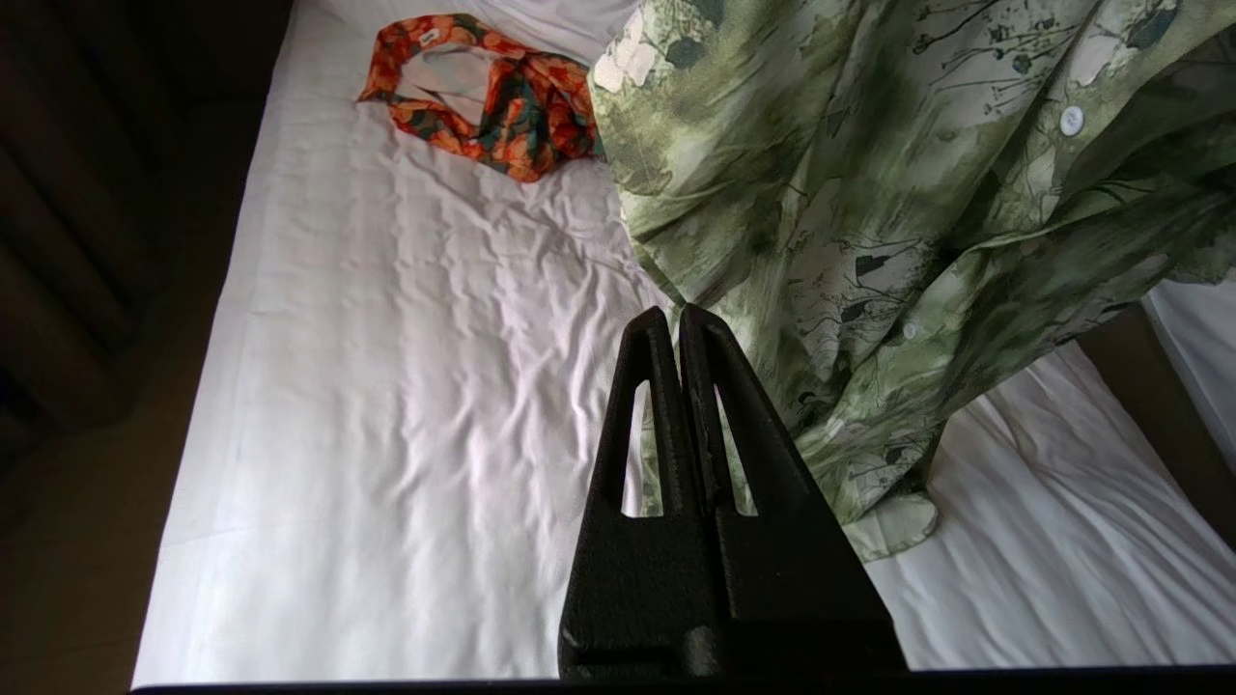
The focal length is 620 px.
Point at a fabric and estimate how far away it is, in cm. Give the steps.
Position in the image: (534, 131)
Edge pixels: (460, 154), (509, 39)
Size in pixels = √((509 - 460)² + (154 - 39)²) = 125 px
True size ≈ 20.4 cm
Distance from the camera = focal length × true size / size in pixels = 620 × 20.4 / 125 = 101.2 cm
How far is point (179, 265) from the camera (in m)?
1.61
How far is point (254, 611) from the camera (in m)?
0.57
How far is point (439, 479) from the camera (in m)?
0.68
